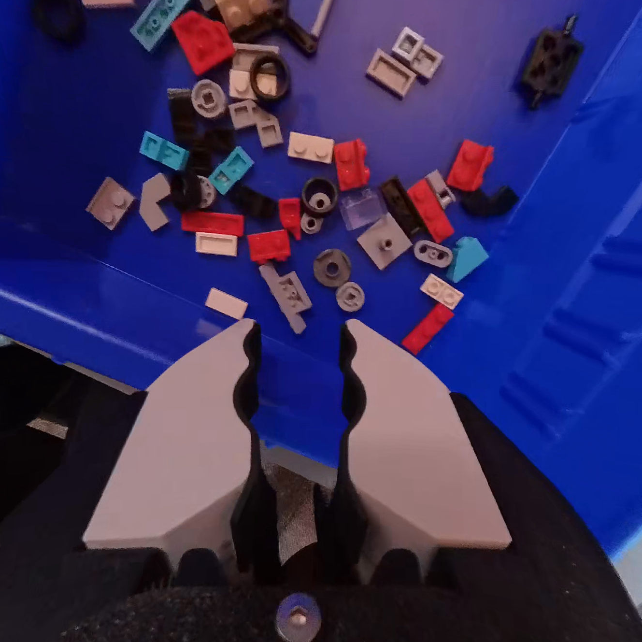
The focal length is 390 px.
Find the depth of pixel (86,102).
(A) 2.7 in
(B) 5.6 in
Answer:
B
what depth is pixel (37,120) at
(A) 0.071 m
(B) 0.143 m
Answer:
B
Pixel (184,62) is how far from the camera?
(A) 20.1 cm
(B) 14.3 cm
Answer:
B
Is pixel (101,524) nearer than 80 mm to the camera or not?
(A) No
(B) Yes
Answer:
B
